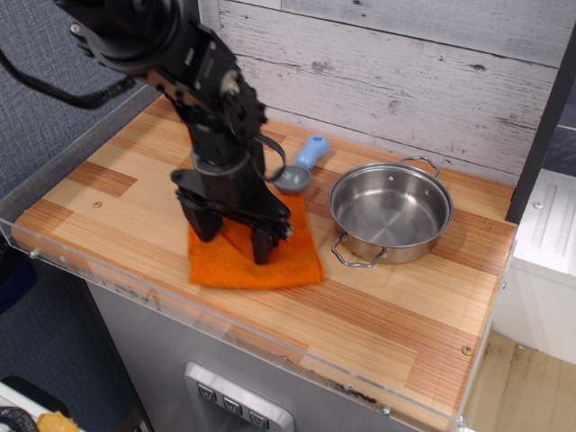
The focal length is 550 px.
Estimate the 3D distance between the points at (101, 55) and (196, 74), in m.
0.051
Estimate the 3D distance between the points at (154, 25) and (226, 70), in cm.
7.5
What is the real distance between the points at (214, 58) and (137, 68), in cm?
4.1
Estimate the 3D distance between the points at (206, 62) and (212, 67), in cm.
0.7
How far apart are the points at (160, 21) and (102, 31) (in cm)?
2.7
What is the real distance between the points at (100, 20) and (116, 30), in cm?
0.8
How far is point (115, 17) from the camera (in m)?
0.217
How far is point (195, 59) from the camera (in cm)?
28.0
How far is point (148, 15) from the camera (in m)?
0.231
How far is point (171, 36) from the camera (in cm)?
23.6
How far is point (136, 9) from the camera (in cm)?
22.2
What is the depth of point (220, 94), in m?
0.306
